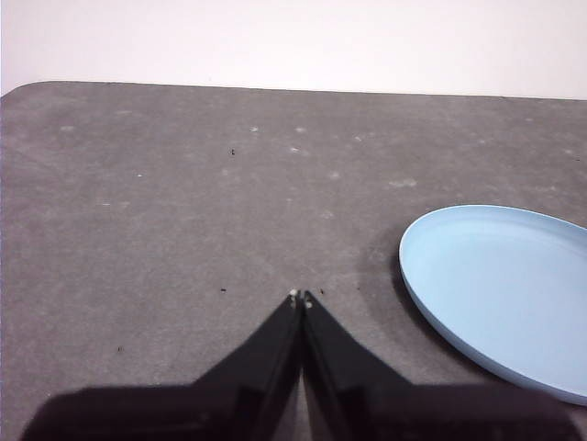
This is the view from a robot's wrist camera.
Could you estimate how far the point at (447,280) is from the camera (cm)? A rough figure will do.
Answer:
Approx. 32 cm
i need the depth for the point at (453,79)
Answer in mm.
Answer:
Approx. 770 mm
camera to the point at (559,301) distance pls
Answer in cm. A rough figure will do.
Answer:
Approx. 31 cm
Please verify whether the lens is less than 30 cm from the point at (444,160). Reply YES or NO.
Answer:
NO
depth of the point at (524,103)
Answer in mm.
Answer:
Approx. 772 mm
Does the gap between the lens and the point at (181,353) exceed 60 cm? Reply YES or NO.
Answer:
NO
